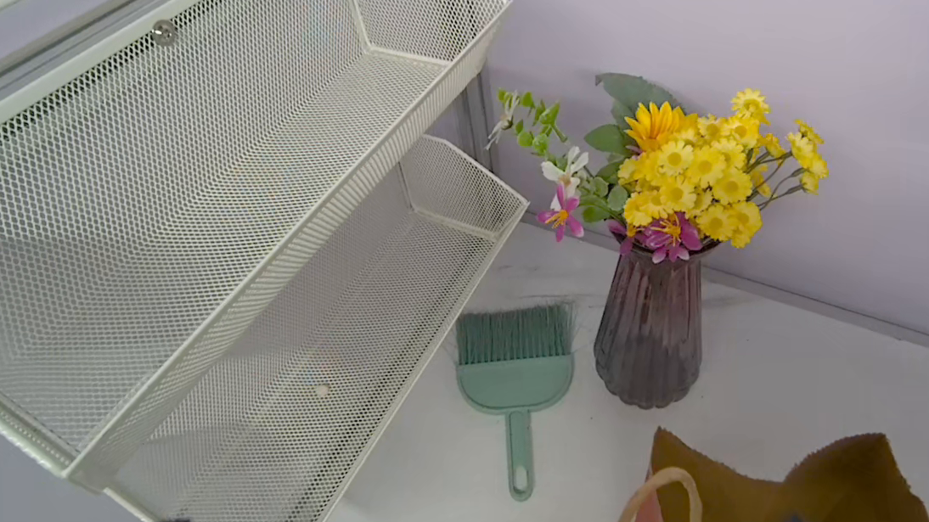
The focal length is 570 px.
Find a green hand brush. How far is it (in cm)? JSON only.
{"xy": [516, 364], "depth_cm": 59.9}
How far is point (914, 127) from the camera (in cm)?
47.5
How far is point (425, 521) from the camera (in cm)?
50.9
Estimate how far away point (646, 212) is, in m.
0.375
